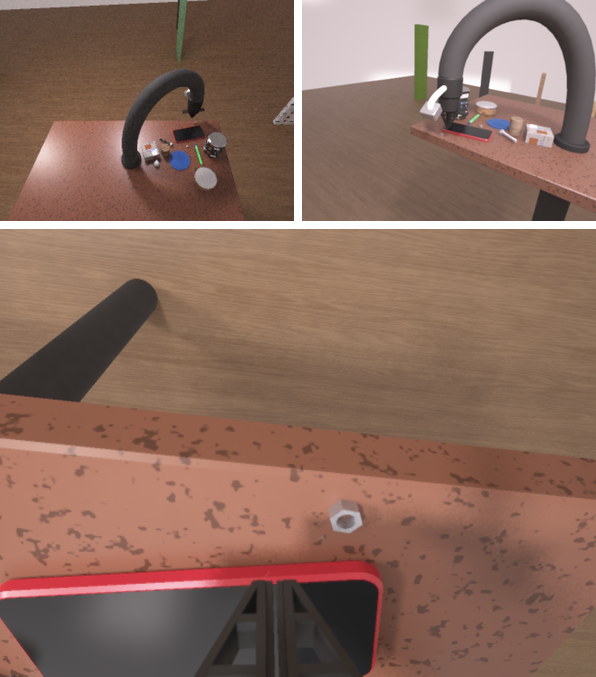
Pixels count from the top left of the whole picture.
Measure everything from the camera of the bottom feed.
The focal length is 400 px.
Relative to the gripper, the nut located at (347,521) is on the right.
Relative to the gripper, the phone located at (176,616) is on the left.
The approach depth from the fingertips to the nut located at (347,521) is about 4 cm.
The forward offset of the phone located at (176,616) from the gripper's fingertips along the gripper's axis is 3 cm.
